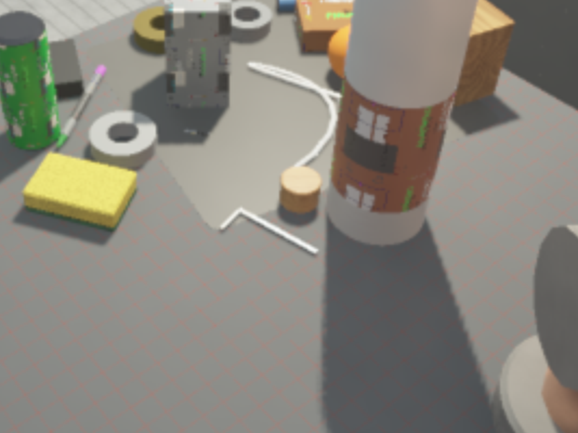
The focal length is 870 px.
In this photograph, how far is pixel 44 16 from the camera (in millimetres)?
2183

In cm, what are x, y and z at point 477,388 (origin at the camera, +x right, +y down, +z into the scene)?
(13.7, 12.6, 68.9)

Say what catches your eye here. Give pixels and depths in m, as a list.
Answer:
- bottle (401, 72): 0.644 m

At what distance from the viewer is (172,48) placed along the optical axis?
0.835m

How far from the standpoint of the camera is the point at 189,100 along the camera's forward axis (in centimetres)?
88.4

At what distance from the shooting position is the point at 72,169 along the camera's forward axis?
0.782m

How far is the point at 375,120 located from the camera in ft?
2.239

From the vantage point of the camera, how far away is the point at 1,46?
2.413 ft

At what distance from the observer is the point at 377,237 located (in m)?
0.773

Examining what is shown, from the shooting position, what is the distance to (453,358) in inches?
27.79

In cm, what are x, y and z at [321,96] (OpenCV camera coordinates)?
(3.1, -12.8, 91.5)
